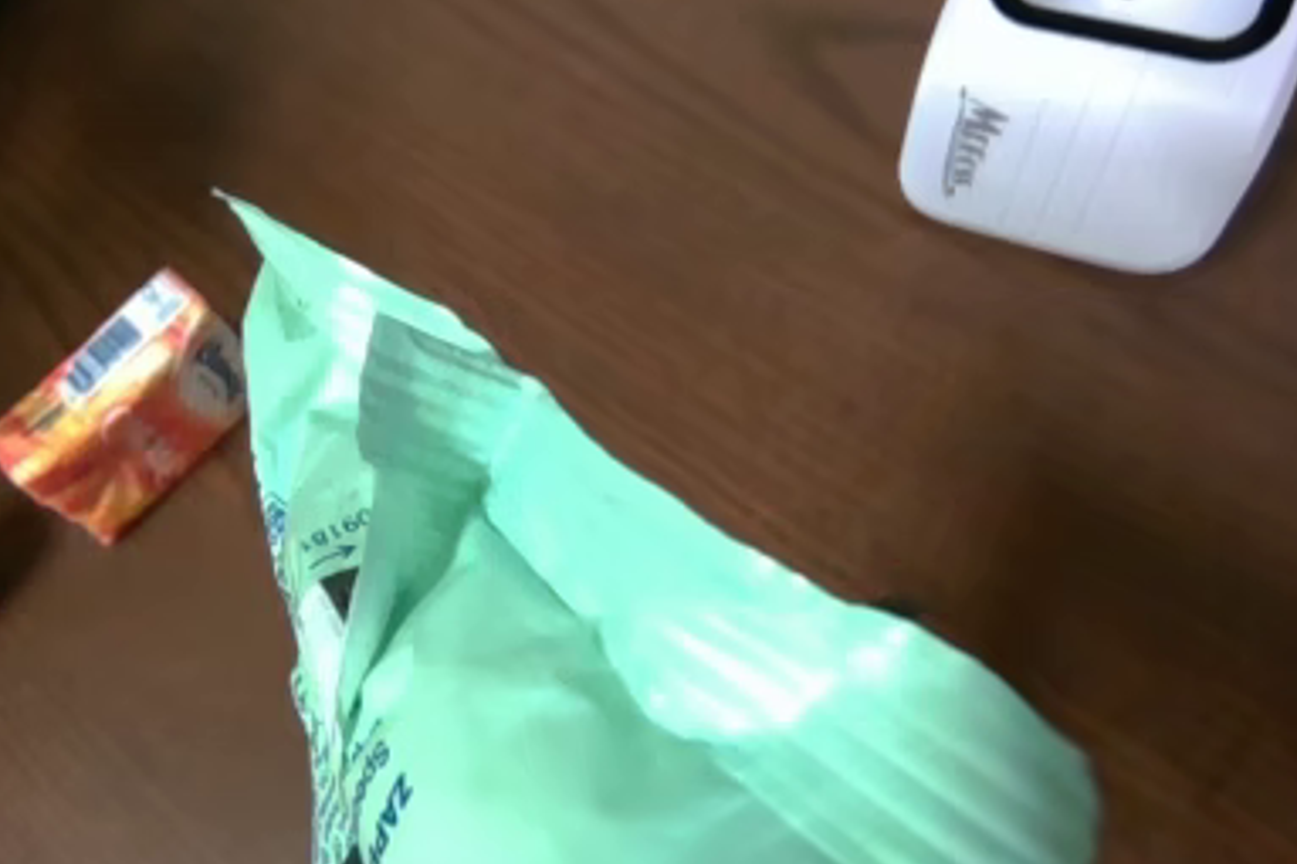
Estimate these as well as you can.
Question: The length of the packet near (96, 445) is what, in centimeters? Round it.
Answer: 7

